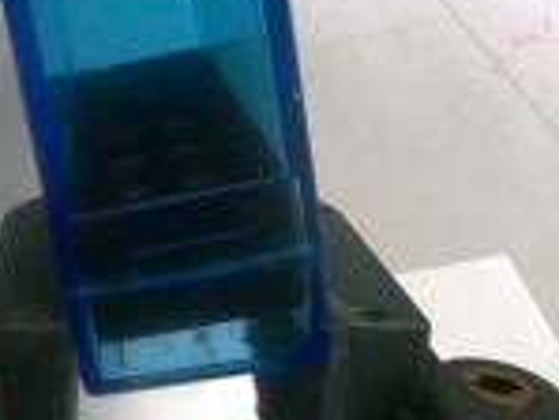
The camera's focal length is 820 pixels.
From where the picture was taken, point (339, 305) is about 8 centimetres away.
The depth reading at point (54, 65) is 8 centimetres.
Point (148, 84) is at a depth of 8 centimetres.
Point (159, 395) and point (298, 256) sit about 13 centimetres from each other.
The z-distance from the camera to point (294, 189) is 8 centimetres.
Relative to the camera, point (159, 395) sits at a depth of 20 centimetres.
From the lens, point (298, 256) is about 8 centimetres away.
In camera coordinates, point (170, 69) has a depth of 8 centimetres.
